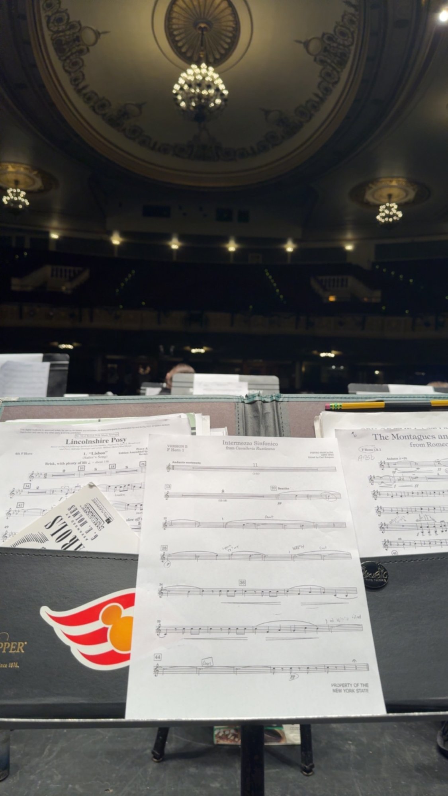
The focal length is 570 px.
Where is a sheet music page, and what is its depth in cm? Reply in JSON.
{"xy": [250, 586], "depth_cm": 54.1}
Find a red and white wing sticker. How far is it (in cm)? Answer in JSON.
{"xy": [97, 629], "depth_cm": 52.3}
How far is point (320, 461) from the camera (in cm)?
61.3
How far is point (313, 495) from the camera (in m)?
0.591
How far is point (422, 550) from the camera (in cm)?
57.6
